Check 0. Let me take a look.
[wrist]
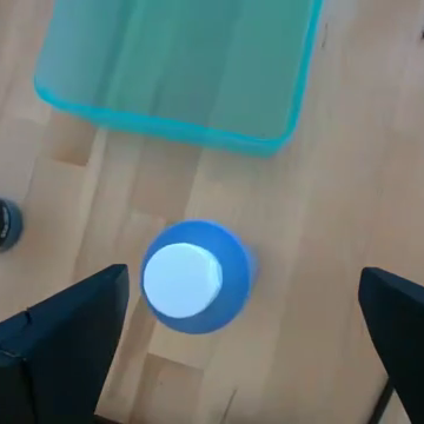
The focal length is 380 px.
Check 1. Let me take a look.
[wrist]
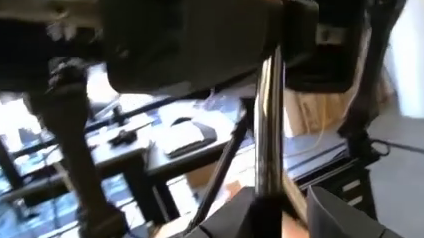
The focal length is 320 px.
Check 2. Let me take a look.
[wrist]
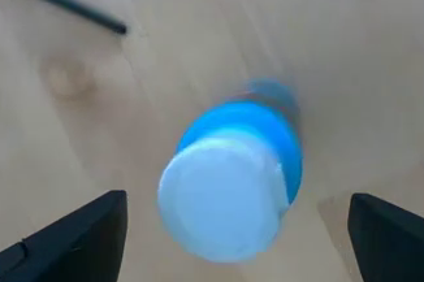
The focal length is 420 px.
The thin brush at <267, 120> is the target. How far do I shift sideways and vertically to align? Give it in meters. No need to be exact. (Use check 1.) 0.00 left; 0.03 up
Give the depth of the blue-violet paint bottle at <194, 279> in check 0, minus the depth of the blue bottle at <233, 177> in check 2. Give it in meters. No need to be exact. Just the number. 0.05
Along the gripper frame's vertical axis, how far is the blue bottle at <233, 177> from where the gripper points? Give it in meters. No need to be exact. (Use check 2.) 0.02 up
